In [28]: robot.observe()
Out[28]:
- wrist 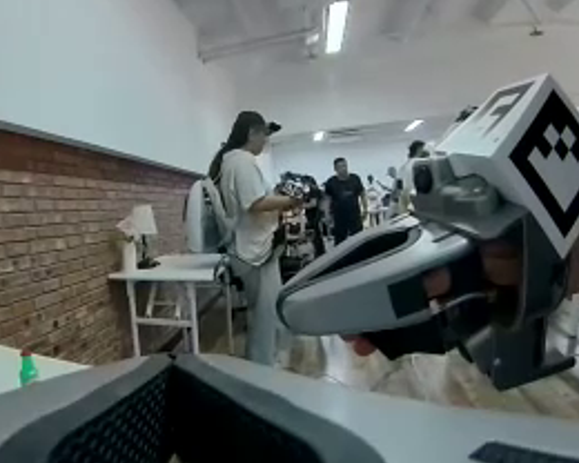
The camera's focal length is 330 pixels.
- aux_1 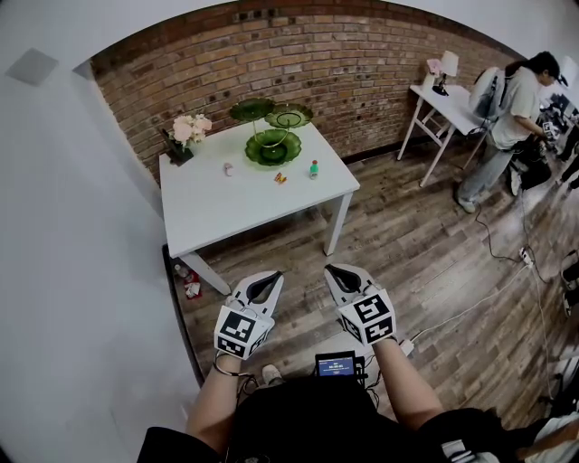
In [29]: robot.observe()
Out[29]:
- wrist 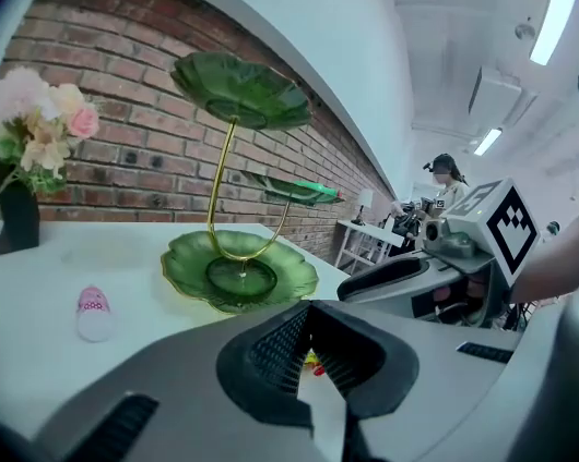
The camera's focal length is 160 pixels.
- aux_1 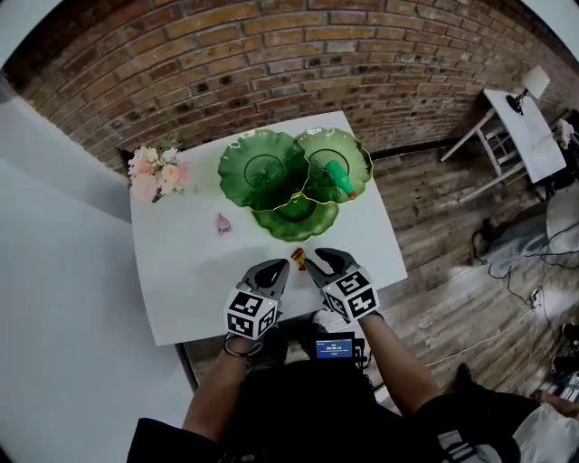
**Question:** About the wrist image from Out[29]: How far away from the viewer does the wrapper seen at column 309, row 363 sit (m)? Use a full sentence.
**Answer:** In camera coordinates, the wrapper seen at column 309, row 363 has a depth of 0.17 m.

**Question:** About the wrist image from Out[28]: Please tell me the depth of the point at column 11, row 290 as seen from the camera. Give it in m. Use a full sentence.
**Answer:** The photo places the point at column 11, row 290 at a depth of 0.96 m.

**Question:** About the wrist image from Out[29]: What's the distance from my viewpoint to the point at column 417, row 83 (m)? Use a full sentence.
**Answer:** The distance between the lens and the point at column 417, row 83 is 1.52 m.

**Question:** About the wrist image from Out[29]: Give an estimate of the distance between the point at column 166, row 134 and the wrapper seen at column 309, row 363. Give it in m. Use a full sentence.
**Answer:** The straight-line distance between the point at column 166, row 134 and the wrapper seen at column 309, row 363 is 0.63 m.

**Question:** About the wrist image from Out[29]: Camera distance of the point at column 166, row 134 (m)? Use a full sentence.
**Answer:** The distance between the lens and the point at column 166, row 134 is 0.39 m.

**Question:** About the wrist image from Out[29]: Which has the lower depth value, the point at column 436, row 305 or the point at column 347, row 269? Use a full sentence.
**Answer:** Looking at the point at column 436, row 305 and the point at column 347, row 269, what sits nearer the lens is the point at column 436, row 305.

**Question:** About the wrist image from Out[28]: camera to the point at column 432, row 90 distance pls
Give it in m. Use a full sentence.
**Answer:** The camera sees the point at column 432, row 90 at a depth of 4.65 m.

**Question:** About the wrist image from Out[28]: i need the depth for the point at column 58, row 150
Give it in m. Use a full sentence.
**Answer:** Along the camera's viewing axis, the point at column 58, row 150 is 1.25 m out.

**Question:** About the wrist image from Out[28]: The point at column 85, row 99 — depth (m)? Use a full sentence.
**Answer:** The point at column 85, row 99 is at a depth of 1.26 m.

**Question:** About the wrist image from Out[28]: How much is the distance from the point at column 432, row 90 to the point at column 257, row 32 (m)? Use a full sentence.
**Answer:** A string stretched from the point at column 432, row 90 to the point at column 257, row 32 would measure 2.63 m.

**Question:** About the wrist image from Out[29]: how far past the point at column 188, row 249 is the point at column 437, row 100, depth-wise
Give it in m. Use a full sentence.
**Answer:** Measured from the camera, the point at column 437, row 100 sits behind the point at column 188, row 249 by 1.35 m.

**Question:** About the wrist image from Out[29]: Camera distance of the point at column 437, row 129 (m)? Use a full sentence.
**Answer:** The z-distance from the camera to the point at column 437, row 129 is 2.03 m.

